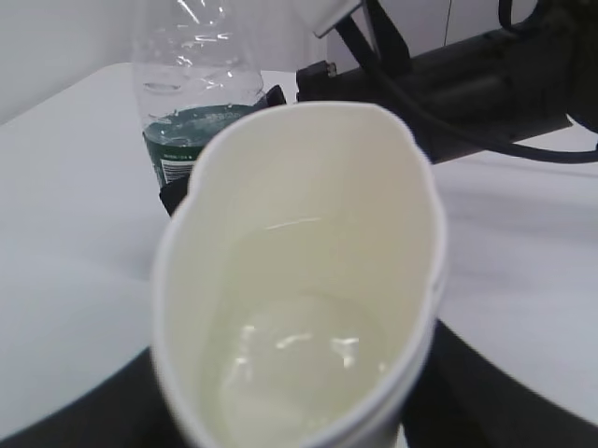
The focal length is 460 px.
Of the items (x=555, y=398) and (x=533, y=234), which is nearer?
(x=555, y=398)

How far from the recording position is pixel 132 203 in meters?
0.342

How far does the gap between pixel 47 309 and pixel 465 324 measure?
22.8 centimetres

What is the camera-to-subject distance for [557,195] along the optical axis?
1.117ft

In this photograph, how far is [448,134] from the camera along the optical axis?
0.709ft

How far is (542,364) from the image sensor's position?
0.733 ft

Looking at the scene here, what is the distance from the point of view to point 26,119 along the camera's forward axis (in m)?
0.464

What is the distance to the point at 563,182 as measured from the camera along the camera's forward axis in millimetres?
354

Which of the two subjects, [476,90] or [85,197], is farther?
[85,197]

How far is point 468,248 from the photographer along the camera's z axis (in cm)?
29.4

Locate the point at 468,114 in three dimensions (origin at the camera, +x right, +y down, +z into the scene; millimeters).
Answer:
(79, -44, 217)

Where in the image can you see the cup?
(308,187)

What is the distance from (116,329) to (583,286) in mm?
261

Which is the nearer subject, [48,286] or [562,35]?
[562,35]

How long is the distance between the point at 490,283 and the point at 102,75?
508mm

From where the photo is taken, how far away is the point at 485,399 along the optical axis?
67 millimetres

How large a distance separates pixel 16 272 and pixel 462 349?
28.5 centimetres

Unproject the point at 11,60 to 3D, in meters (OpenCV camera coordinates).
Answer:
(-0.284, -0.147, 0.458)

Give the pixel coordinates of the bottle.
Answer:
[192,104]
